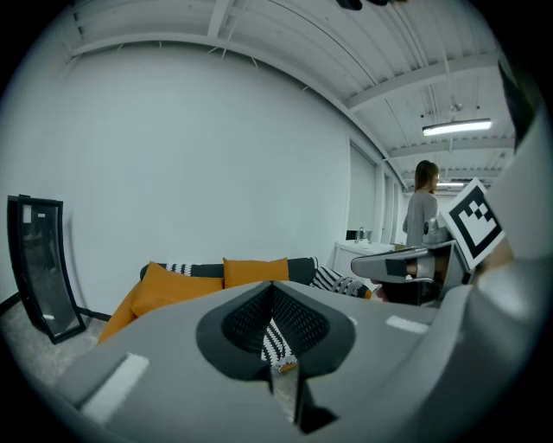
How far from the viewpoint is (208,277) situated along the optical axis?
806 mm

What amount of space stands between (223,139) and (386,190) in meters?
4.427

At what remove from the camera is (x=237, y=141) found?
94.5 centimetres

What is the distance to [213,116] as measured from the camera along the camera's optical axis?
0.828 m

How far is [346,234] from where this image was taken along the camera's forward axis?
210.3cm

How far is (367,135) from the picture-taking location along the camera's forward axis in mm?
1891

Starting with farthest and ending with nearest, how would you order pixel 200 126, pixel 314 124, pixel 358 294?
pixel 314 124 > pixel 358 294 > pixel 200 126

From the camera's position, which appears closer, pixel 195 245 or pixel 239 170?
pixel 195 245

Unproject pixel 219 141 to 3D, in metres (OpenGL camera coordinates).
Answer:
(-0.443, 0.617, -0.878)

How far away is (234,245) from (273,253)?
0.367 m

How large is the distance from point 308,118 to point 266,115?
596 millimetres

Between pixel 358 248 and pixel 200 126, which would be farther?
pixel 358 248

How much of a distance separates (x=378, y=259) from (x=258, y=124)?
1.319 m

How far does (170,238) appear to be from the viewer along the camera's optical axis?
75.5 cm

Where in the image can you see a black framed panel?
(39, 268)

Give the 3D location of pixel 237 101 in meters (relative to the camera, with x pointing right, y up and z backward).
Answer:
(-0.354, 1.067, -0.901)

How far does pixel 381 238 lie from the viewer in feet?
10.670

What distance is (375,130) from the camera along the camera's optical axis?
6.324 ft
